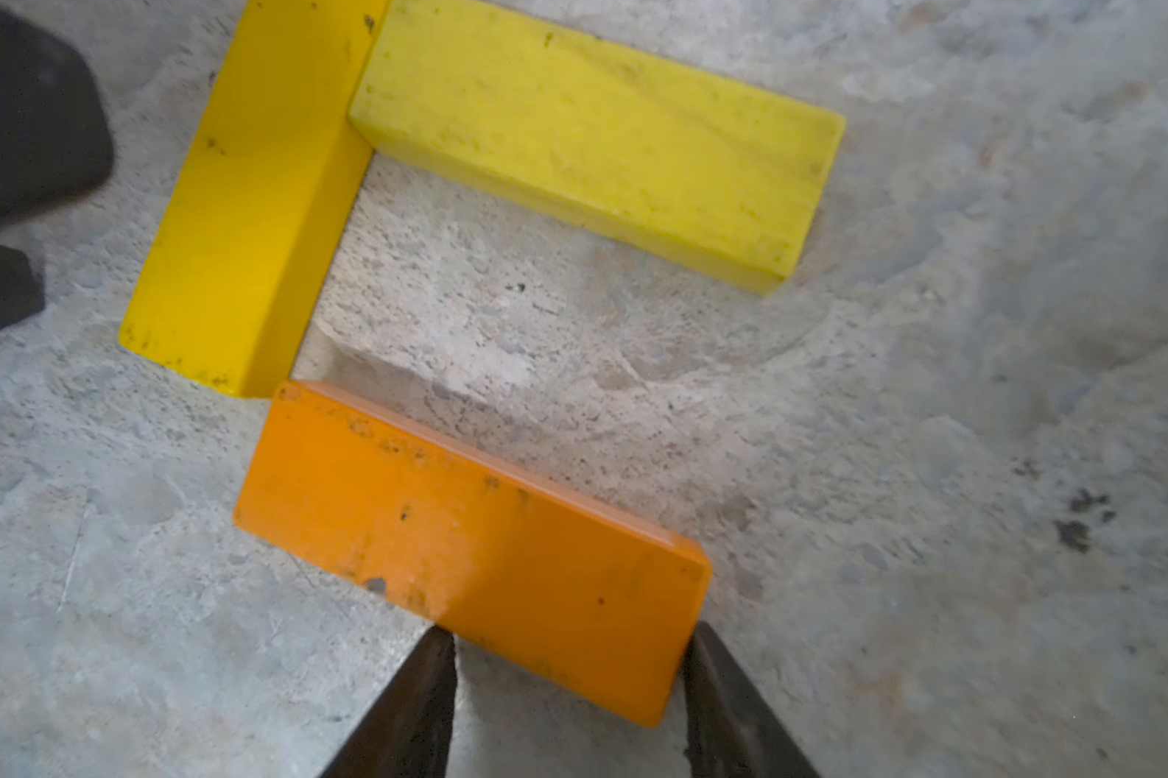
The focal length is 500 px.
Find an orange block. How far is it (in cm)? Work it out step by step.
Location: (473, 544)
Edges: (254, 456), (688, 642)
Size in the image = √((688 − 254)² + (642 − 456)²) = 472 px
Real size ≈ 8.1 cm
Distance from the camera = focal length × real size ÷ size in the image = 500 × 8.1 ÷ 472 = 8.6 cm
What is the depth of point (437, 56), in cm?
9.8
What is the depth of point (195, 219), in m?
0.101
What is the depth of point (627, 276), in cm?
10.6
